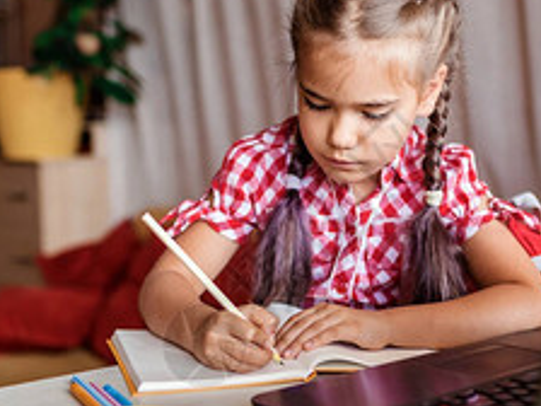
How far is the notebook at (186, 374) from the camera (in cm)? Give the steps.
Endpoints: (112, 352), (429, 352)
True size ~ 28.5 cm
Size in the image = 429 - 112 = 317 px
Focal length ~ 1010 px
Distance = focal length * true size / size in the image = 1010 * 28.5 / 317 = 90.8 cm
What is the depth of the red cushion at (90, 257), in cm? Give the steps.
Endpoints: (42, 279), (141, 236)
True size ~ 28.4 cm
Size in the image = sqrt((141 - 42)**2 + (279 - 236)**2) = 108 px
Distance = focal length * true size / size in the image = 1010 * 28.4 / 108 = 265.6 cm
